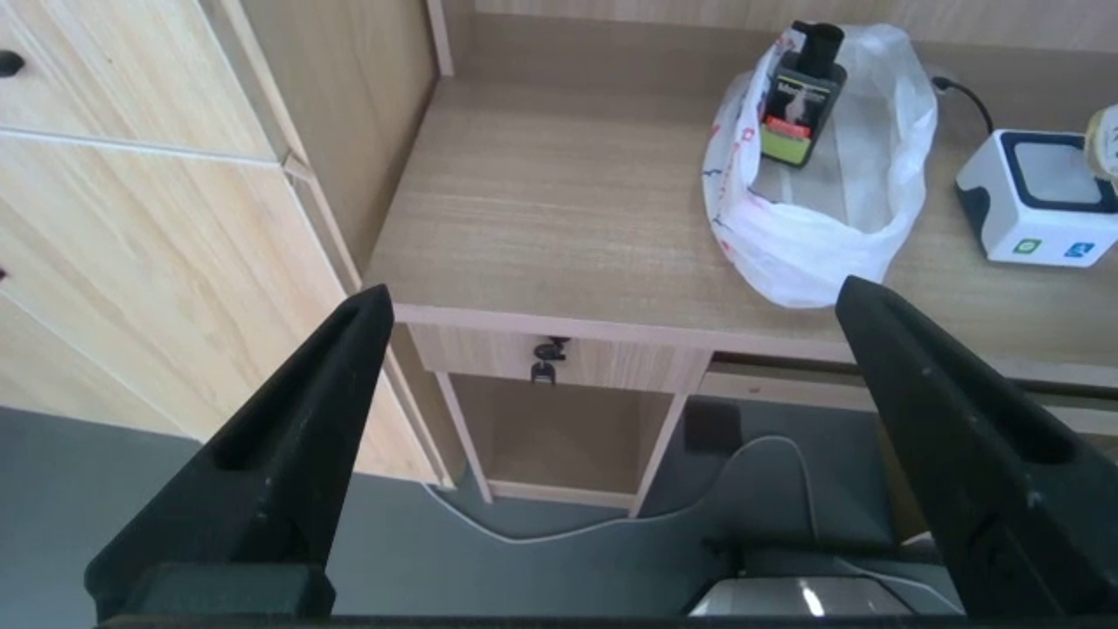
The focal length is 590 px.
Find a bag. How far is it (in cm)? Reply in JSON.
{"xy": [809, 224], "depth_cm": 43.6}
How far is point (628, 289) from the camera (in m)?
0.518
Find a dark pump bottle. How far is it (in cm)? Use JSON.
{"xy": [809, 77], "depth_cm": 53.0}
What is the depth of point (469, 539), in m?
1.099
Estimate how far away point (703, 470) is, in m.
1.167
